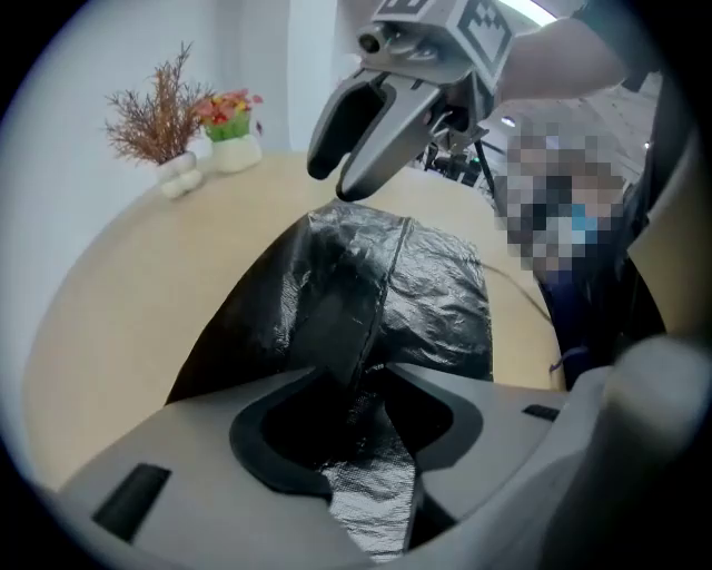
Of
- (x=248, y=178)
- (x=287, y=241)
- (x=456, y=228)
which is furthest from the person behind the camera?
(x=248, y=178)

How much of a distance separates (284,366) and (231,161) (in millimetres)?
437

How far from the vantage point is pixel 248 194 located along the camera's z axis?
0.229 metres

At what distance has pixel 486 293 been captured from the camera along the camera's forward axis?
14.1cm

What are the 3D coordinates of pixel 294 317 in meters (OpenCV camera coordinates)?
(-0.041, 0.024, 0.115)

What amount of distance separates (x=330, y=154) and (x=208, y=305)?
0.573 ft

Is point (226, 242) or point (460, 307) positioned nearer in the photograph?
point (460, 307)

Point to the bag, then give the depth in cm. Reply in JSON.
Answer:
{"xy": [434, 288], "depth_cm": 13.2}

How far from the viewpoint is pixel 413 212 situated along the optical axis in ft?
0.745

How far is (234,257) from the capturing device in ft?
0.495

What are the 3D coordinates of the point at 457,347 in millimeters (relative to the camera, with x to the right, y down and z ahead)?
(80, 48, 111)

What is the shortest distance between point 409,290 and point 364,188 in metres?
0.083

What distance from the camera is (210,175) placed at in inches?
11.45

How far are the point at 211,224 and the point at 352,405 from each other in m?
0.261

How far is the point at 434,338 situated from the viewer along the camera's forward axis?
0.368 feet

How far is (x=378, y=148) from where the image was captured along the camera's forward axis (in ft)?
0.269

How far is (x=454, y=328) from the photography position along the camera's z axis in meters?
0.117

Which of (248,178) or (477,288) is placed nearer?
(477,288)
